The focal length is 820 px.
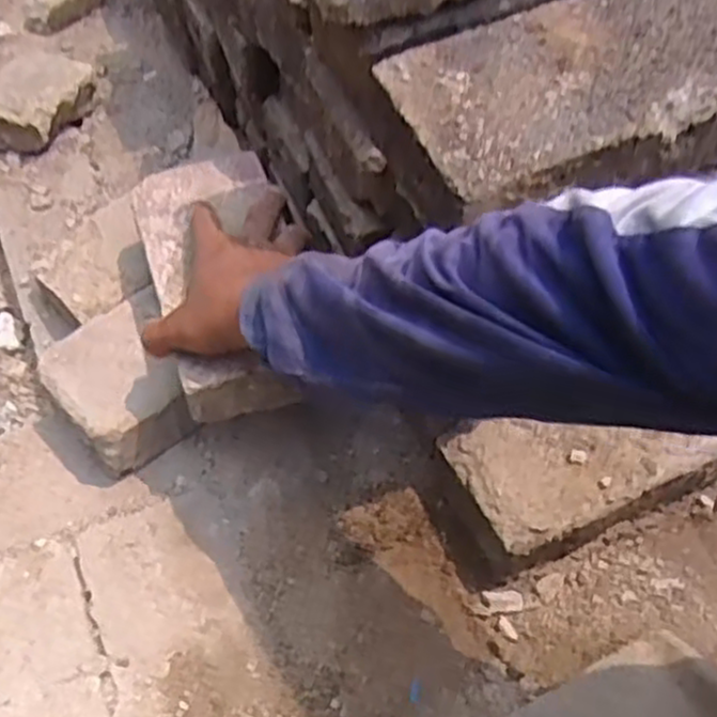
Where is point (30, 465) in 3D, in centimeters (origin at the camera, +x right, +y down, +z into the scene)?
(-25.5, 8.3, 64.6)

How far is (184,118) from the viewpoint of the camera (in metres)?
0.89

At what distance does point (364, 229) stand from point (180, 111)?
1.427ft

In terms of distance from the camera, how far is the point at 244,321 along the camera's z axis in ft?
1.55

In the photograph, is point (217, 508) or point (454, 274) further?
point (217, 508)

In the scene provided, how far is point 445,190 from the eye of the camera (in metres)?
0.40

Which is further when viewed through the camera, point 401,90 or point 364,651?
point 364,651

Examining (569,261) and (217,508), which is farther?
(217,508)

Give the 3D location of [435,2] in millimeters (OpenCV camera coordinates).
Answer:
(42, -194, 447)

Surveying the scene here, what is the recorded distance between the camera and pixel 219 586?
1.917ft

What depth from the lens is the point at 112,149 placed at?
880 mm

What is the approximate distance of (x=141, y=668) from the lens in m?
0.56

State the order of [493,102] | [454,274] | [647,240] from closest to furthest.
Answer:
[647,240] < [454,274] < [493,102]

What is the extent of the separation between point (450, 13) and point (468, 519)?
0.35 metres

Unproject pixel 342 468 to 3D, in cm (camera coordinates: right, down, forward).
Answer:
(-1.2, 8.7, 64.9)

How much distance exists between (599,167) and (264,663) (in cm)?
38.2

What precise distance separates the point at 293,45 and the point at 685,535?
1.506ft

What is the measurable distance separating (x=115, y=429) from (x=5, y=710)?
0.19 metres

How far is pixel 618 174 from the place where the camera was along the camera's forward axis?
1.380 feet

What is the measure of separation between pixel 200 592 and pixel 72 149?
0.52m

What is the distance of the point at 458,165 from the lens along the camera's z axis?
1.298 feet

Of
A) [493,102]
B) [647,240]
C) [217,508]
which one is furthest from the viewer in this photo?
[217,508]

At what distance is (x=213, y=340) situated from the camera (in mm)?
505
